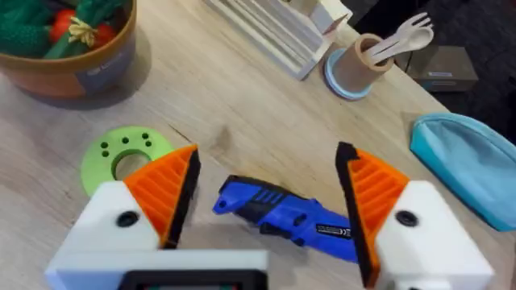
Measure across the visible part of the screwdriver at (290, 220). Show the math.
Real size ≈ 4.8 cm
Opposite edges: (284, 238), (299, 195)
Apparent size = √((299 - 284)² + (238 - 195)²) = 46 px
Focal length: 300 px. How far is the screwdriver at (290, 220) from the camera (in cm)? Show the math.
Distance = focal length · real size / apparent size = 300 · 4.8 / 46 = 31.3 cm
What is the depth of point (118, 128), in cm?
31.2
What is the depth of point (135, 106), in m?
0.325
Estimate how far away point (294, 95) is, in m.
0.402
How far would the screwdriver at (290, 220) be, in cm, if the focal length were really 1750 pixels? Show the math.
Distance = focal length · real size / apparent size = 1750 · 4.8 / 46 = 182.6 cm
